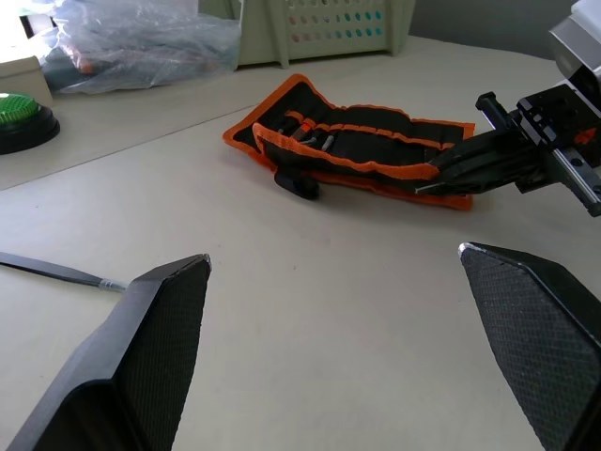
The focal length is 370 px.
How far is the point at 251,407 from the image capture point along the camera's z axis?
15.0cm

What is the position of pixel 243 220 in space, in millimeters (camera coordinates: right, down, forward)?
(-37, -3, 248)

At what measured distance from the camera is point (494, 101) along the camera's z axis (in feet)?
0.722

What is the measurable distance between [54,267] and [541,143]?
0.282m

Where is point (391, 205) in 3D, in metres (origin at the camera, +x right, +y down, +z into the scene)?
(0.067, -0.014, 0.271)

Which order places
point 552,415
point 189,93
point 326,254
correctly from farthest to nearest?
point 189,93, point 326,254, point 552,415

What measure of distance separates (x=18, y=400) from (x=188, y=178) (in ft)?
0.589

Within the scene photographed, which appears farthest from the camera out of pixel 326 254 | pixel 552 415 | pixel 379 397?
pixel 326 254

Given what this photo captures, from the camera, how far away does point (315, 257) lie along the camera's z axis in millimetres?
220

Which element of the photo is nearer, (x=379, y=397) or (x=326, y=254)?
(x=379, y=397)

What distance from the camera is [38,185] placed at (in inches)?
10.92

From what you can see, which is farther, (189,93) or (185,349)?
(189,93)

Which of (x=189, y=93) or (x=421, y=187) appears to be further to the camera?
(x=189, y=93)

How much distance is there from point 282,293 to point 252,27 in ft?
1.357

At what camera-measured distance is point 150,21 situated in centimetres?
43.6

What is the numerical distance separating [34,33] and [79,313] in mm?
414

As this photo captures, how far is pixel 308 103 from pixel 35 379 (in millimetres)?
294

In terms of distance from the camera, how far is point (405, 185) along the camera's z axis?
259 millimetres

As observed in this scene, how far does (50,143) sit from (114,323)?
0.345 m

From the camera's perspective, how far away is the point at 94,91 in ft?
1.413

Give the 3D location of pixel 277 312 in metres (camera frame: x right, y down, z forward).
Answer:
(-0.011, 0.044, 0.186)

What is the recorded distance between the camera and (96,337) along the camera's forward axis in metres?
0.062

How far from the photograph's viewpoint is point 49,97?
0.399 metres
